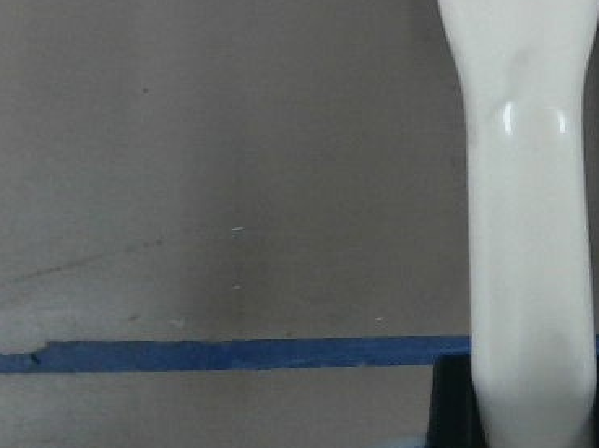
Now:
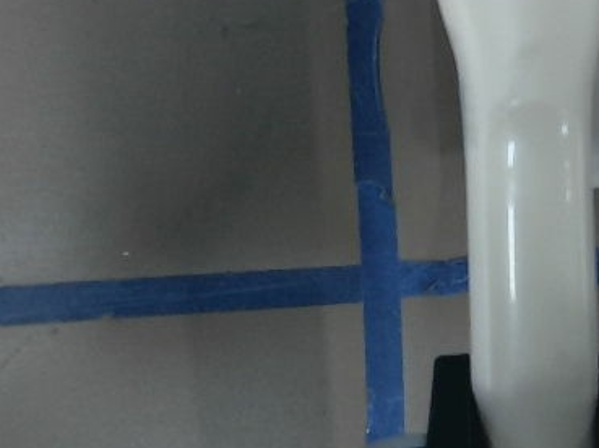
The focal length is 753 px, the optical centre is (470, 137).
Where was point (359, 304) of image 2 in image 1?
hidden
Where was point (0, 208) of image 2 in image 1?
[293, 282]
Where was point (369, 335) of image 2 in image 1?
hidden
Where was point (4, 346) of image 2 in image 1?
[288, 383]
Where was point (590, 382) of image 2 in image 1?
moved
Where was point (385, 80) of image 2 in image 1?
hidden
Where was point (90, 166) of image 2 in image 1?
[357, 254]
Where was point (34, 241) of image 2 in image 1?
[315, 306]
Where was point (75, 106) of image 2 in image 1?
[349, 210]
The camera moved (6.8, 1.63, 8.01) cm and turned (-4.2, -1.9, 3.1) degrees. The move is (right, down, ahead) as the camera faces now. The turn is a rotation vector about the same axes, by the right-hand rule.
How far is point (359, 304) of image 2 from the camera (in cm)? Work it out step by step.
In image 1: hidden, so can't triangulate
Depth ≈ 20.0 cm
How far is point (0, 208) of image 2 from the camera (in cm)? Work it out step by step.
In image 1: (293, 282)
Lens distortion: small
Without the rotation = (293, 282) rotated by (4.2, 1.9, -3.1) degrees = (328, 233)
Parallax in x = 328 − 0 = 328 px
Pixels from centre = 328 − 470 = -142 px
Depth = (focal length × move right − pixels from centre × move ahead) ÷ parallax = (753 × 6.8 − (-142) × 8.01) ÷ 328 = (5120.4 − (-1137.42)) ÷ 328 = 6257.82 ÷ 328 = 19.1 cm
